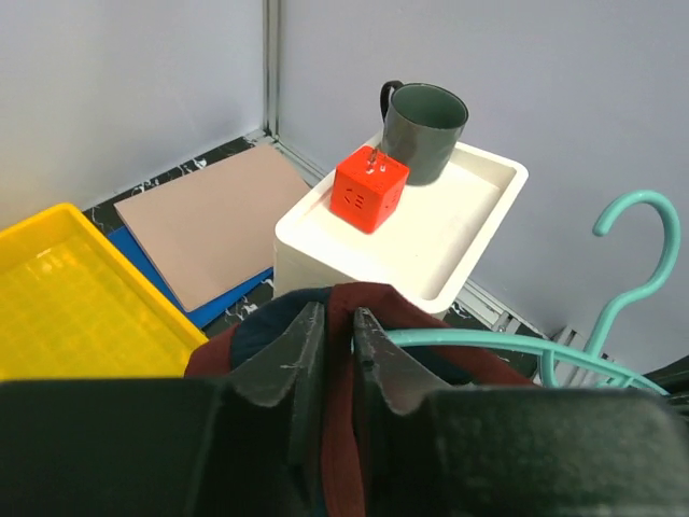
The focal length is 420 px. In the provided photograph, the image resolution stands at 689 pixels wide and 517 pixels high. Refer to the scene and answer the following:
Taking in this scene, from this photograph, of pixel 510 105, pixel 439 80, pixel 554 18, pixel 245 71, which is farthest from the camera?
pixel 245 71

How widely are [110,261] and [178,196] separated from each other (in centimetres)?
16.6

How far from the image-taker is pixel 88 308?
0.62 metres

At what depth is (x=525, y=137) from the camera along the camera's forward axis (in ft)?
1.92

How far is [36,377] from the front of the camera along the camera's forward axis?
0.55 metres

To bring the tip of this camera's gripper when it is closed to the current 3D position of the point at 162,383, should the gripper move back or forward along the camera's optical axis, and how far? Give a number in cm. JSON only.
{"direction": "back", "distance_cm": 11.5}

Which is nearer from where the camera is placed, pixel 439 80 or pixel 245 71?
pixel 439 80

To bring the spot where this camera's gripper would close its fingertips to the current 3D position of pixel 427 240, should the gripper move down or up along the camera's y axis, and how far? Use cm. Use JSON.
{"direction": "up", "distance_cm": 4.4}

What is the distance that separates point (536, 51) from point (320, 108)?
0.43 meters

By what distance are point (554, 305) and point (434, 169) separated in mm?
377

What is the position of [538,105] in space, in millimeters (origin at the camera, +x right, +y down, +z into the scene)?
(254, -208, 549)

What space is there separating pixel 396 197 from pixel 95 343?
0.47 meters

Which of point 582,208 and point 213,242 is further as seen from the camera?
point 213,242

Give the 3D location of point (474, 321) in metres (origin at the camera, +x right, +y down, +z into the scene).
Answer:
(0.217, 0.100, 0.708)

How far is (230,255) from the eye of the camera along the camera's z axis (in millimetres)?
697

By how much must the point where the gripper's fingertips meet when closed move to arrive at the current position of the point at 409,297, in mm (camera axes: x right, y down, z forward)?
(59, 13, 231)

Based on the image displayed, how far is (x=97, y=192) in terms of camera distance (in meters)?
0.73

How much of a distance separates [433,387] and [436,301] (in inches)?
11.96

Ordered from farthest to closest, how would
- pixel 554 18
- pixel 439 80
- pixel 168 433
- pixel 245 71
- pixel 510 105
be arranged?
1. pixel 245 71
2. pixel 439 80
3. pixel 510 105
4. pixel 554 18
5. pixel 168 433

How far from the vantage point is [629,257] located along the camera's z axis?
0.58 metres

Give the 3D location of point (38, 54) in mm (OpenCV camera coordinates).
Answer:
(-399, -270, 539)

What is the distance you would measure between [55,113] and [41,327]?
1.011 ft

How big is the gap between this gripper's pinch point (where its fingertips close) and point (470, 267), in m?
0.28

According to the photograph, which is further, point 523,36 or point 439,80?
point 439,80

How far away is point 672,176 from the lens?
19.30 inches

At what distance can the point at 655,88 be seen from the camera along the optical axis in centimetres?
45.6

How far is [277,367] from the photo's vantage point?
3.49 inches
